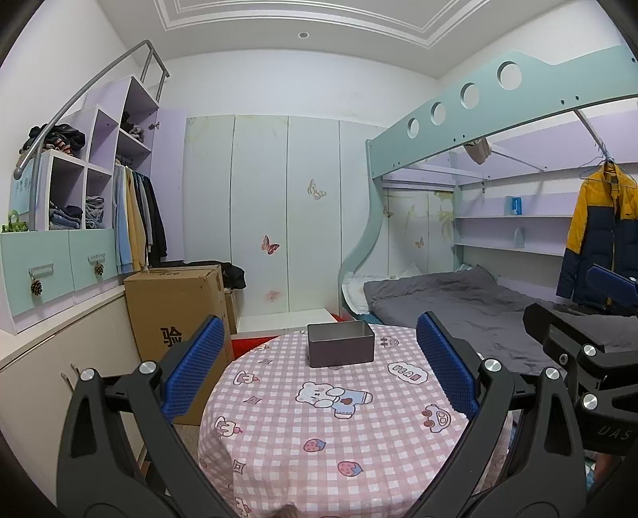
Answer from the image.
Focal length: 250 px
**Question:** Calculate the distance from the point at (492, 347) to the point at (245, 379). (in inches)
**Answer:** about 36.3 in

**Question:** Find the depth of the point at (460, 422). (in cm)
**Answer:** about 25.9 cm

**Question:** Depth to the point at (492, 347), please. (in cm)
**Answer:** about 76.0 cm

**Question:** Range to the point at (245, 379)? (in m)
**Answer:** about 0.427 m

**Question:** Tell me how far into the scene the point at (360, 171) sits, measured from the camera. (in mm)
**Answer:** about 1801 mm

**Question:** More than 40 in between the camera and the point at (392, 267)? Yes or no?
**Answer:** yes

